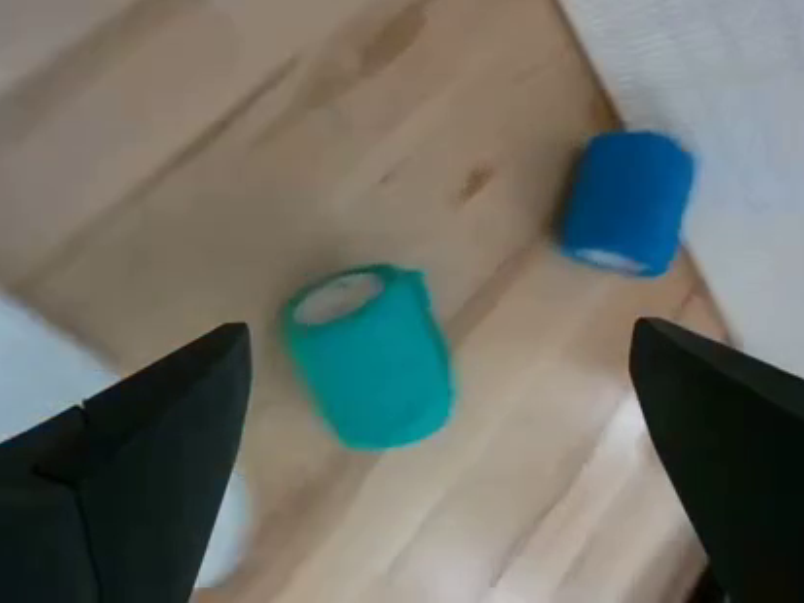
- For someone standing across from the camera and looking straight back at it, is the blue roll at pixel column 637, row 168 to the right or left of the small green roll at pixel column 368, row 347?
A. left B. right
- A
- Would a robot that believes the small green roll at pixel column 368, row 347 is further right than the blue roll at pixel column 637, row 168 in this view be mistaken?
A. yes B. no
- A
